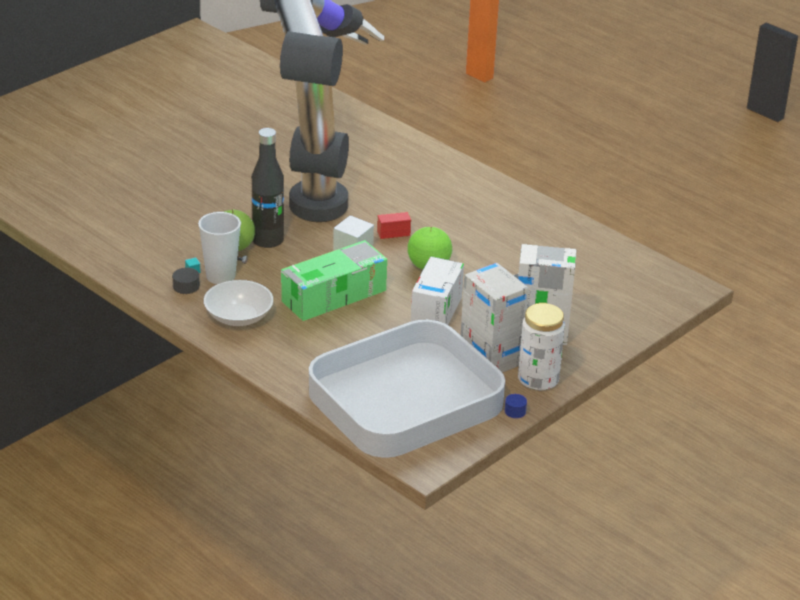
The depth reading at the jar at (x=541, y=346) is 10.3 ft.
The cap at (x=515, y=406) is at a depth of 10.2 ft.
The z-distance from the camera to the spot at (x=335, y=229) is 11.4 ft.
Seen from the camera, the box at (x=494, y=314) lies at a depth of 10.3 ft.
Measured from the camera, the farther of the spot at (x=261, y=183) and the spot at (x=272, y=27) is the spot at (x=272, y=27).
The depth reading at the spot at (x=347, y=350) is 10.5 ft.
